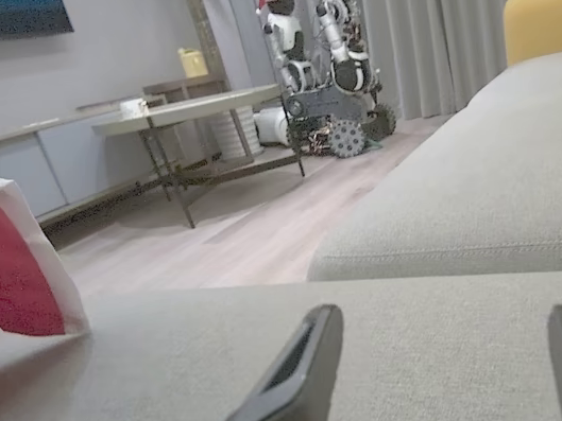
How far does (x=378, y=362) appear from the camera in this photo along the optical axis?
0.33m

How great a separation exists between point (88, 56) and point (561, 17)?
2.37m

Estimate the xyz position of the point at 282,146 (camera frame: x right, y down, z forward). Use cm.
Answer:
(2.2, -41.7, 372.4)

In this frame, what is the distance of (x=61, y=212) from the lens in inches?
100.76

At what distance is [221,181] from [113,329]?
7.672ft

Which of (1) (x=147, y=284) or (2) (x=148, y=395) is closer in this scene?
(2) (x=148, y=395)

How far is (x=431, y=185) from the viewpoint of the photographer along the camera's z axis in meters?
0.75

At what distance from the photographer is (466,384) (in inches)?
10.73

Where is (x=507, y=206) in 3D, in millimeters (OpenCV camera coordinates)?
(272, -10, 609)

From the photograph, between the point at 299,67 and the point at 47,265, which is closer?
the point at 47,265

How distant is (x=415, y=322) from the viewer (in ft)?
1.19

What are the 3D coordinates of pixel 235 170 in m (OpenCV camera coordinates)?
(-0.215, -0.198, 2.917)

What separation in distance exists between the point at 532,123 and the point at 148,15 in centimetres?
294.3

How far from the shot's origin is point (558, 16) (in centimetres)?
242.0

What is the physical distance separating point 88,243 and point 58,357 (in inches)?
83.73

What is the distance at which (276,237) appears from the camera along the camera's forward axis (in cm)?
194.8

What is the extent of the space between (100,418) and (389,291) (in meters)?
0.23

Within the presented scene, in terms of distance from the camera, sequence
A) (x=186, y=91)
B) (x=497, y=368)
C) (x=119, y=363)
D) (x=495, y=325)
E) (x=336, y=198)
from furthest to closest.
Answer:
(x=186, y=91) → (x=336, y=198) → (x=119, y=363) → (x=495, y=325) → (x=497, y=368)

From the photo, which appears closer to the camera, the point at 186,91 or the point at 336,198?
the point at 336,198

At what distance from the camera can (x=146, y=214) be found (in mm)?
2810

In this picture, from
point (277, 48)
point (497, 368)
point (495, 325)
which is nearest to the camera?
point (497, 368)

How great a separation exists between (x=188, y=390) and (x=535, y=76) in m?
1.74

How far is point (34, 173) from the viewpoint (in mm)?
2492
